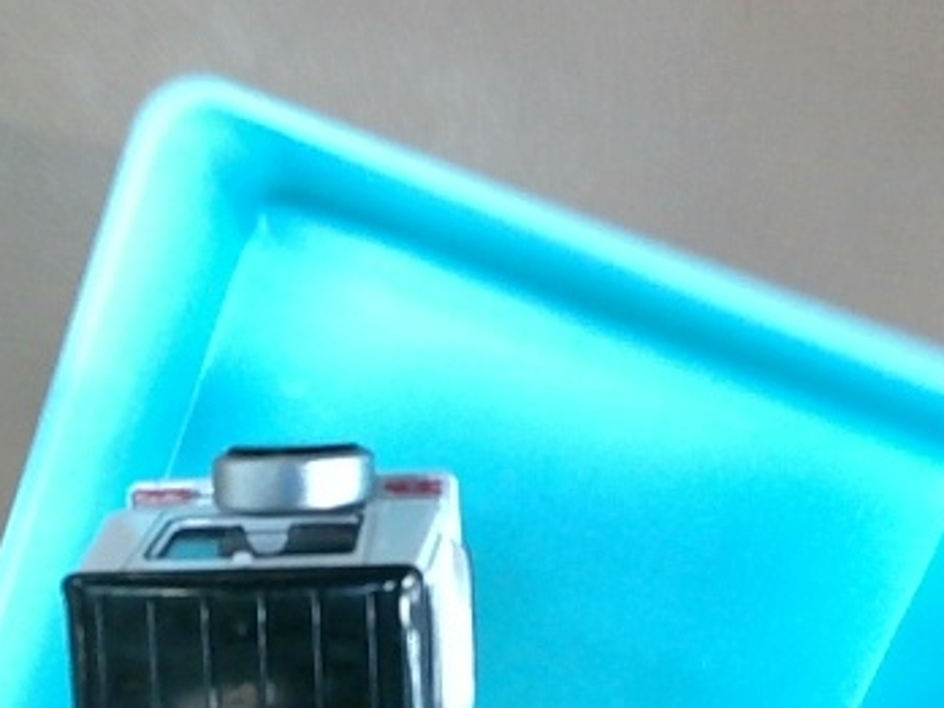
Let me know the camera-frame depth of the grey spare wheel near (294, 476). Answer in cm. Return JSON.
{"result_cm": 14.4}

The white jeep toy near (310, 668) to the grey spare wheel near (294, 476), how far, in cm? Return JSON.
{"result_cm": 3.1}

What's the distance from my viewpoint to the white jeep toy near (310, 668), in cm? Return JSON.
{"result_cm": 12.2}

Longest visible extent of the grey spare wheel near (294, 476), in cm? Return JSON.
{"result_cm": 2.3}

